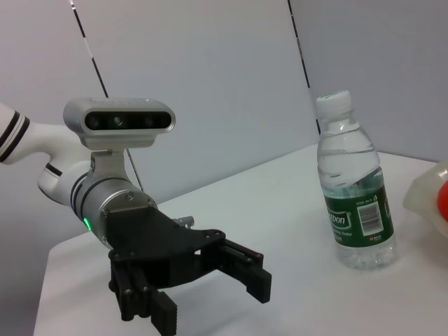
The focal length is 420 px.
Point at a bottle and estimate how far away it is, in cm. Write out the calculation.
Position in the image: (353, 193)
Edges: (331, 94), (373, 269)
Span in the image = sqrt((373 - 331)^2 + (269 - 94)^2) = 180 px
Physical span ≈ 17.9 cm
Distance from the camera = focal length * physical span / span in the image = 420 * 17.9 / 180 = 41.8 cm
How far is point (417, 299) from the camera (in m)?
0.370
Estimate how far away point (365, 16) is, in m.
0.671
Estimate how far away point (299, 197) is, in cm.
67.3
